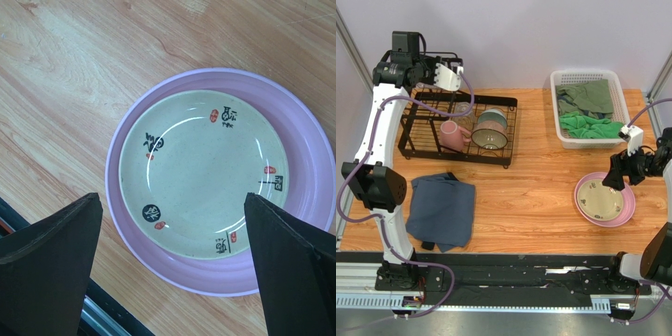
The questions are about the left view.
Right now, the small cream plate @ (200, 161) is 5 in from the gripper tips.
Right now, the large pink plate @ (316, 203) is 6 in from the gripper tips.
